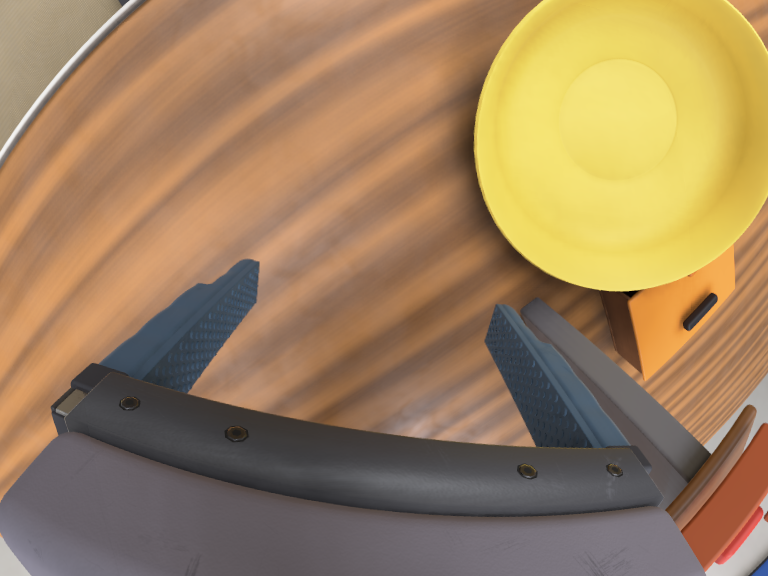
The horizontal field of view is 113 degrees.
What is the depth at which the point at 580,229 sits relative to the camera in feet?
1.065

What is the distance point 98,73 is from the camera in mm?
199

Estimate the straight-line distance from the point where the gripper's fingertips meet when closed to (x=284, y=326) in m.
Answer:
0.137

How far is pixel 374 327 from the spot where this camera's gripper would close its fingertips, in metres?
0.132

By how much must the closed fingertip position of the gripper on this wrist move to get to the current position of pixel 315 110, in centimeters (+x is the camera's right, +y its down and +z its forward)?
(-4.4, -13.3, 4.5)

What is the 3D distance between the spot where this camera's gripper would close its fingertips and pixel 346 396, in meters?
0.184

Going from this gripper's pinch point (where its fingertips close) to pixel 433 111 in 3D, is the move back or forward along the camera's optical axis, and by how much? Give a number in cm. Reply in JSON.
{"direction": "forward", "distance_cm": 6.3}

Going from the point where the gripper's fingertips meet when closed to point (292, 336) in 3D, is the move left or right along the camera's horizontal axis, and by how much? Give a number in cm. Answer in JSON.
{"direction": "left", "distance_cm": 7.3}

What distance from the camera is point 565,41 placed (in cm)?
22.6

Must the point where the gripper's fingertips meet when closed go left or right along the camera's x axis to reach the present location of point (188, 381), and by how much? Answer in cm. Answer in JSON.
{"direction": "left", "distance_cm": 6.4}

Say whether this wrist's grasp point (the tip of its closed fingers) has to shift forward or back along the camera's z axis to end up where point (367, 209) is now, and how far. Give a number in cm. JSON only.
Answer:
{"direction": "forward", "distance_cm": 8.4}

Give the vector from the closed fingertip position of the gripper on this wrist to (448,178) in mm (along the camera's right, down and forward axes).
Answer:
(55, -94, 88)

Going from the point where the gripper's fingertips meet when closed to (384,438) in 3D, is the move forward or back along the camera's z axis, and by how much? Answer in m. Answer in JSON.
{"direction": "back", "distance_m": 0.133}

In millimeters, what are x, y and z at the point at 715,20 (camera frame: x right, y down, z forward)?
(228, -184, 153)

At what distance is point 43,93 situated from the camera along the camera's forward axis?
0.612ft

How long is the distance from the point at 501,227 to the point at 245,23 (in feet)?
0.786

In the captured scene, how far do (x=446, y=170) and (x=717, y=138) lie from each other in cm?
25.0

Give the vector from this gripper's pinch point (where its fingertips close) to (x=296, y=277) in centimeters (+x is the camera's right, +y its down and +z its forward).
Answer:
(-6.4, -1.6, 9.4)

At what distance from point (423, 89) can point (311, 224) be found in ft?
0.432

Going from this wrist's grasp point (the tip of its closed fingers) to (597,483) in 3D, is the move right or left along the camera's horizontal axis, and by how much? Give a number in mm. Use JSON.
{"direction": "right", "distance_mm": 50}
